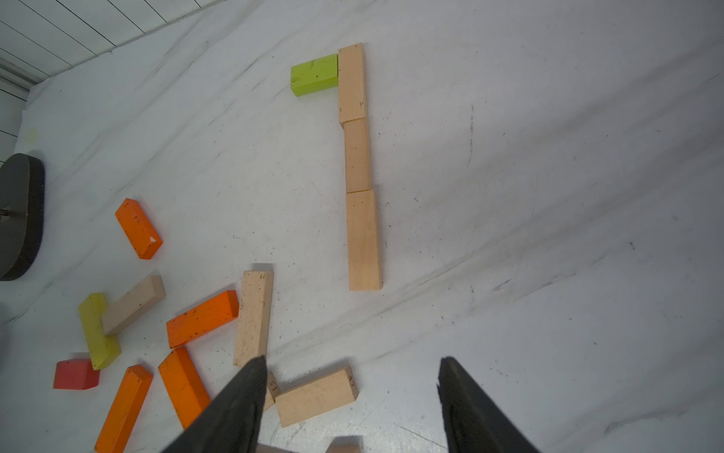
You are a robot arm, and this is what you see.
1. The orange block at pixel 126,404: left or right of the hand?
left
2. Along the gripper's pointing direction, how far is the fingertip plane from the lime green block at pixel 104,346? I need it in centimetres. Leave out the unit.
15.3
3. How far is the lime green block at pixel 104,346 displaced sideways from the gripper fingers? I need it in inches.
12.2 left
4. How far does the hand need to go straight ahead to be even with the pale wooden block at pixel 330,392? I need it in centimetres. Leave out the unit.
7.5
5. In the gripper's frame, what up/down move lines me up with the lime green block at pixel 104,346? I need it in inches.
6.9 down
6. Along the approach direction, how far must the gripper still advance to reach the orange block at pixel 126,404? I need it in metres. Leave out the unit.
0.106
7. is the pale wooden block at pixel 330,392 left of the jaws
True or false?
True
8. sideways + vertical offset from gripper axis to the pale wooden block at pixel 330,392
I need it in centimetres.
2.0 left; 13.2 down
